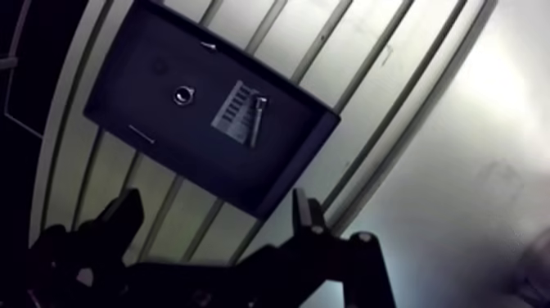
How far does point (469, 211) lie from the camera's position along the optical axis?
0.33 metres

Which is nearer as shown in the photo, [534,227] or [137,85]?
[137,85]

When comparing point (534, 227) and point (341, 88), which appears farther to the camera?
point (534, 227)

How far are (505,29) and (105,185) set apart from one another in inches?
19.01

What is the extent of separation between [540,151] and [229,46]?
15.79 inches

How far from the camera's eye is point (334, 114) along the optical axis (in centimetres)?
26.5

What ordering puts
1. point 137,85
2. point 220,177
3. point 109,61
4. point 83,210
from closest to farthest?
point 109,61 < point 137,85 < point 220,177 < point 83,210

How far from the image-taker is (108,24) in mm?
256

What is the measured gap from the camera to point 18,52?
3.558 feet

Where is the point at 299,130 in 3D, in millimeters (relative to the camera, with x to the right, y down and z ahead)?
(26, -30, 296)

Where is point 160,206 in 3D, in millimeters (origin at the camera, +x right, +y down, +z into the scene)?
(-125, 49, 333)

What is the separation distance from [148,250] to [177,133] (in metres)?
0.16

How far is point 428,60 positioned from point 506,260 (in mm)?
338

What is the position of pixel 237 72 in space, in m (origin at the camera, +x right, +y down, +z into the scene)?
(-0.031, -0.081, 0.274)

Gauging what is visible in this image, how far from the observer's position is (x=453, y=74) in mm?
272

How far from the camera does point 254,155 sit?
0.998 ft

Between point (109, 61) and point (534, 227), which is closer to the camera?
point (109, 61)

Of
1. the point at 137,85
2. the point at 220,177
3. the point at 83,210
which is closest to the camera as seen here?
the point at 137,85

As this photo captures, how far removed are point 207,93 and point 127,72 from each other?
3.29 inches

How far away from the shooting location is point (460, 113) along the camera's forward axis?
28.5 cm

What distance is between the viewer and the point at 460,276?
370 millimetres

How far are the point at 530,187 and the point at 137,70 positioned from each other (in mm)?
499

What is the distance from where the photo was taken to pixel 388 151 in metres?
0.31
